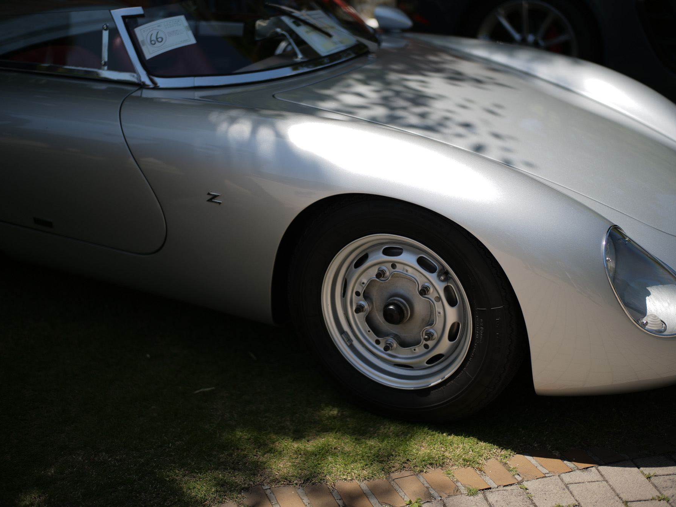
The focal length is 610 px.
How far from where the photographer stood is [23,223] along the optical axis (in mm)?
2653

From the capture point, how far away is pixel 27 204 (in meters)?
2.59

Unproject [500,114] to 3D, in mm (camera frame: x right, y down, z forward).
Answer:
(642, -549, 2419)

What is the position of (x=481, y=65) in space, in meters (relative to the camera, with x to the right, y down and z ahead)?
(0.71, -0.93, 3.03)

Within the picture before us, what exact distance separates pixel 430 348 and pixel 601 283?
64 cm

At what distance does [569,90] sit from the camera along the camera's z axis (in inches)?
113

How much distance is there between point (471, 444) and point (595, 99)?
5.52 feet

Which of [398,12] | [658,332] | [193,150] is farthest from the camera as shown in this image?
[398,12]

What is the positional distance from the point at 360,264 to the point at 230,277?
519 mm

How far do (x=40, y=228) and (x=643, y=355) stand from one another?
2353 millimetres

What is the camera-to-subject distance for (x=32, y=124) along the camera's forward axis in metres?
2.47

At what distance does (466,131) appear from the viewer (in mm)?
2221

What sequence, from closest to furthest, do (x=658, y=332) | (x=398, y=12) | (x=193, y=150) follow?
1. (x=658, y=332)
2. (x=193, y=150)
3. (x=398, y=12)

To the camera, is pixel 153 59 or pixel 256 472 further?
pixel 153 59

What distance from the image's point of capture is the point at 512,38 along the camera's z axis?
195 inches

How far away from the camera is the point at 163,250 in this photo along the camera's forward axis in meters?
2.44

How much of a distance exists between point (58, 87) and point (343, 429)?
5.95ft

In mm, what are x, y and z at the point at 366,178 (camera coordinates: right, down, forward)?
(93, -241, 1966)

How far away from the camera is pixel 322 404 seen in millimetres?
2393

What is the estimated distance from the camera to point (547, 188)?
190 centimetres

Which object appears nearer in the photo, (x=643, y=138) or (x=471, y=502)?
(x=471, y=502)

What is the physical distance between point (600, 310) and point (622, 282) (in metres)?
0.11

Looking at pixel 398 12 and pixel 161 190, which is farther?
pixel 398 12
